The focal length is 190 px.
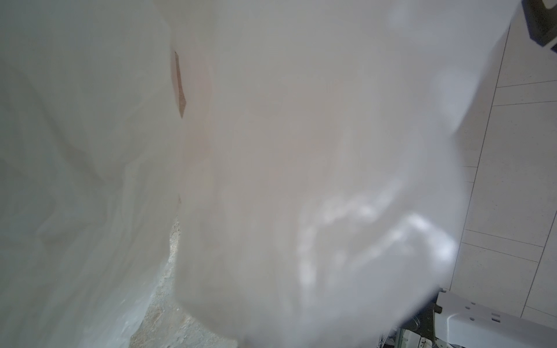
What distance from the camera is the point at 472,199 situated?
1.690 feet

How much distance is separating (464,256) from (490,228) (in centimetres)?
9.8

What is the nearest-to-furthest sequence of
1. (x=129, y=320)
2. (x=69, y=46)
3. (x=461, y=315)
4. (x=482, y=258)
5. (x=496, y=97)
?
(x=69, y=46)
(x=129, y=320)
(x=461, y=315)
(x=496, y=97)
(x=482, y=258)

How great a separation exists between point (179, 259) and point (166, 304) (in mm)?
34

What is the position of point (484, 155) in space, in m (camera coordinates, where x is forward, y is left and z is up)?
(0.487, -0.532, 0.058)

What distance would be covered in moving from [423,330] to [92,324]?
42.6cm

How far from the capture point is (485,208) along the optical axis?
1.644 feet

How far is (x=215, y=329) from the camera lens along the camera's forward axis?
198mm

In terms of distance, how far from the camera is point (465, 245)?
538mm

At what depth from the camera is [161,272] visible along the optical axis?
0.171 metres

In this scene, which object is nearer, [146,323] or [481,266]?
[146,323]

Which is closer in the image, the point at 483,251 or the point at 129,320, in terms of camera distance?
the point at 129,320

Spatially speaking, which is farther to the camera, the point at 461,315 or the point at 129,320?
the point at 461,315

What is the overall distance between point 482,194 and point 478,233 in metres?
0.098

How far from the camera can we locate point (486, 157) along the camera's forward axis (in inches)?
19.07

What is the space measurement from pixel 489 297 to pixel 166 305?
785 mm

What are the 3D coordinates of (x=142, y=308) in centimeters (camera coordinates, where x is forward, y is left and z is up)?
(14.6, 9.8, -9.1)

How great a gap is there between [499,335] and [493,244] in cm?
34.2

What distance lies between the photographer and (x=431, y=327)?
0.308 m

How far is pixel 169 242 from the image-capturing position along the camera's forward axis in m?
0.173

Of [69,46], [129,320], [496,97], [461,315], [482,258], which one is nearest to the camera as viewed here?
[69,46]

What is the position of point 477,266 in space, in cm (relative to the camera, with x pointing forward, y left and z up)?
(52.9, -55.8, -22.1)

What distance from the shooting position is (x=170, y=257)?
0.177 meters
